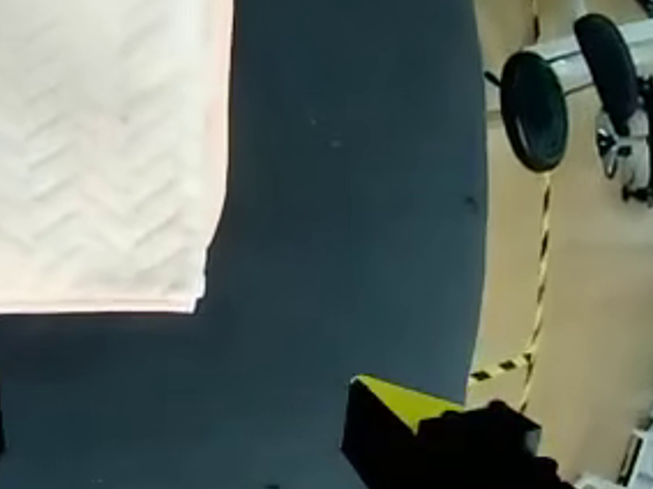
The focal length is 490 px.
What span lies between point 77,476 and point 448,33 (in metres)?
0.429

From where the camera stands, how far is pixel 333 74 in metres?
0.317

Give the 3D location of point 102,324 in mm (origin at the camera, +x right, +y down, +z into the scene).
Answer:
(-121, 45, 245)

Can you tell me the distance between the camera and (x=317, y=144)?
0.312 metres

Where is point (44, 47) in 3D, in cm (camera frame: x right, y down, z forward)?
(-12.9, -9.5, 18.9)

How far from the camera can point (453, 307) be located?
39.8cm

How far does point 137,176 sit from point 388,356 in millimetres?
232

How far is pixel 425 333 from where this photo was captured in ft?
1.254

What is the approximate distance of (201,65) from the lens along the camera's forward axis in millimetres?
244

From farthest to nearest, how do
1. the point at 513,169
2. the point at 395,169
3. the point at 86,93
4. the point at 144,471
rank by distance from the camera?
the point at 513,169
the point at 395,169
the point at 144,471
the point at 86,93

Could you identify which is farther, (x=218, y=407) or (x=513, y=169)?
(x=513, y=169)

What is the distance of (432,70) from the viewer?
0.370 m

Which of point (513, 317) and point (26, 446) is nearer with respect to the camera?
point (26, 446)

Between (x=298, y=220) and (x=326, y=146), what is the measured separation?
52mm

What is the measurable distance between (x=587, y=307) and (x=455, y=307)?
209.1 cm

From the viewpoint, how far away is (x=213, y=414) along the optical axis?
28.7 centimetres

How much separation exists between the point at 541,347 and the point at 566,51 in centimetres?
115.7

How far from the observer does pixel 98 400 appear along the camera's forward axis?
246mm

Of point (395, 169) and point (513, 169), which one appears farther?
point (513, 169)

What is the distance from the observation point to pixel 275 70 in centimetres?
29.2

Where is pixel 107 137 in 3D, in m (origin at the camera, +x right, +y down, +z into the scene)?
(-0.102, -0.051, 0.209)

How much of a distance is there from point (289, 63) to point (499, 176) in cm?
146.6

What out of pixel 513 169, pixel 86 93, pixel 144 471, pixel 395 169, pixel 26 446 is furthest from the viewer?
pixel 513 169
